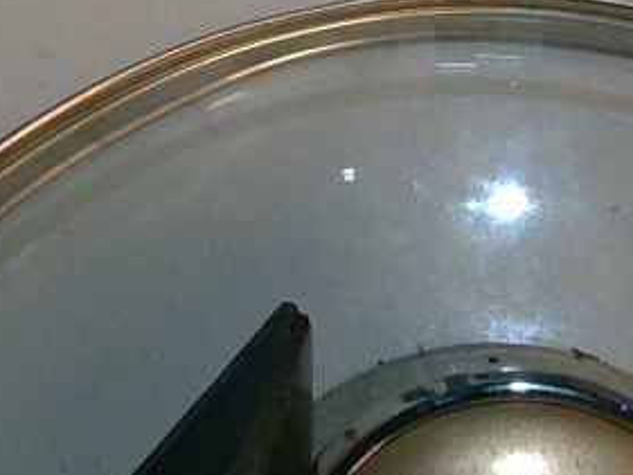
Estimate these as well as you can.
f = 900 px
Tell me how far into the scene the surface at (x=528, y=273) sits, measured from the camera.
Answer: The surface at (x=528, y=273) lies at roughly 16.1 cm from the camera.
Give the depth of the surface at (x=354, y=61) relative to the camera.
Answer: The distance from the camera to the surface at (x=354, y=61) is 17.9 cm.
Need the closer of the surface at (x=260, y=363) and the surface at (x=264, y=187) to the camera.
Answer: Looking at the surface at (x=260, y=363) and the surface at (x=264, y=187), what sits nearer the lens is the surface at (x=260, y=363).
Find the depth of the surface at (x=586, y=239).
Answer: The camera is separated from the surface at (x=586, y=239) by 16.1 cm.
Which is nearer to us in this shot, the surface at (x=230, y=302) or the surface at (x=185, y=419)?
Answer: Looking at the surface at (x=230, y=302) and the surface at (x=185, y=419), what sits nearer the lens is the surface at (x=185, y=419).
